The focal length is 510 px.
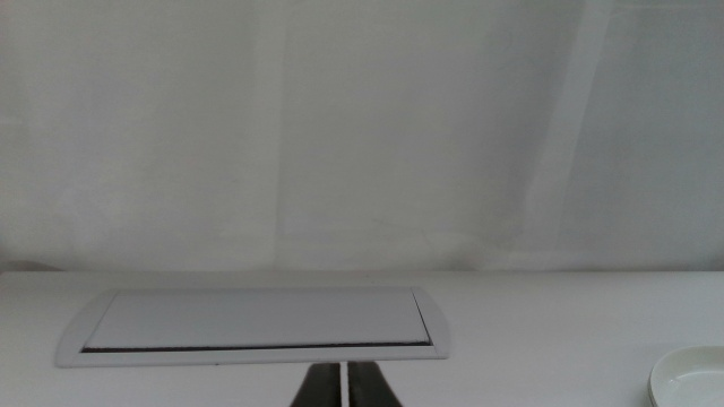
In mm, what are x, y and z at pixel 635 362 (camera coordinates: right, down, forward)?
(238, 139, 459)

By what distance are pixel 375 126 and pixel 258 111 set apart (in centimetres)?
11.8

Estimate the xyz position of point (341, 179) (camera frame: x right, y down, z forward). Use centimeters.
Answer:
(-2.9, -3.0, 54.9)

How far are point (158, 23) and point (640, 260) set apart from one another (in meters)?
0.601

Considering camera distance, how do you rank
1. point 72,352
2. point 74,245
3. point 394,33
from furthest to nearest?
point 74,245, point 394,33, point 72,352

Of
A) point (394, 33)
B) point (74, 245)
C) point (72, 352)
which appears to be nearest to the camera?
point (72, 352)

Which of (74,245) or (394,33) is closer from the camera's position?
(394,33)

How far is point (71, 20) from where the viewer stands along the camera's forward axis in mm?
461

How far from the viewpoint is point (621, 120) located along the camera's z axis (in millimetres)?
556

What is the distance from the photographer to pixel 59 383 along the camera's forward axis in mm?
396

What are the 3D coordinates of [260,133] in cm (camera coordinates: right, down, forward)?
(-10.8, -7.4, 51.7)

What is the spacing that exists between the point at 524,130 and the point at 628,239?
0.672ft

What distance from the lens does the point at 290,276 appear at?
574mm

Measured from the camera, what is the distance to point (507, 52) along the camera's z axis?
1.681ft

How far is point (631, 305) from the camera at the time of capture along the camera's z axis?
0.552 meters

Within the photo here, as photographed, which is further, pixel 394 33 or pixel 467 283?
pixel 467 283

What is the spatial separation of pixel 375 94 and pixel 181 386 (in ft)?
1.036

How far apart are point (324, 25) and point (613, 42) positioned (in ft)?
0.950

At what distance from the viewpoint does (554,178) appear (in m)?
0.578

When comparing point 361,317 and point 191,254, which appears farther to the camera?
point 191,254

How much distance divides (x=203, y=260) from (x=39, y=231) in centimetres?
17.2

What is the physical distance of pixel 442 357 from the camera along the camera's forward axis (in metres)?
0.450

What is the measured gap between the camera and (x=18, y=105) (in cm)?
48.9
